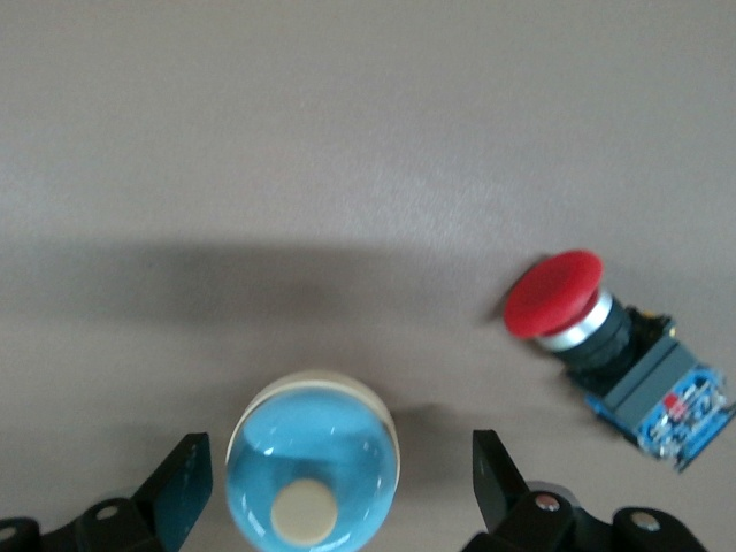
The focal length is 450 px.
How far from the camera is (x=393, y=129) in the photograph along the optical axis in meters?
0.162

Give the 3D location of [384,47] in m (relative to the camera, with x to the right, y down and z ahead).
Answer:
(0.005, -0.083, 0.160)

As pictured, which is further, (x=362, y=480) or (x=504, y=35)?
(x=504, y=35)

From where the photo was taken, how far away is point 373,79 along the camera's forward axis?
161 millimetres

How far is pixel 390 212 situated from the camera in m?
0.164

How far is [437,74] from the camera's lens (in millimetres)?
162

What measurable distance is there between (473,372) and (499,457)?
0.045m

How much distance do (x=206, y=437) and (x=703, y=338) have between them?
7.45 inches

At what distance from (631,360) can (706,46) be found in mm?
122

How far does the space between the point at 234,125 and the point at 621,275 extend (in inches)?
6.13

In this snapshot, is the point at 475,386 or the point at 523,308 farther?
the point at 475,386

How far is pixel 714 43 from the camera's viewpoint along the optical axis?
6.49 inches

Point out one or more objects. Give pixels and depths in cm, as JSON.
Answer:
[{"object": "red pushbutton", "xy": [575, 307], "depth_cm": 13.5}]

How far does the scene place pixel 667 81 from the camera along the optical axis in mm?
165

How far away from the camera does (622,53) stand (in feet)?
0.537

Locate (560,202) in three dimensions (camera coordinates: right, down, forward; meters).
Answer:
(0.071, -0.028, 0.167)

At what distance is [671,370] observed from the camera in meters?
0.142
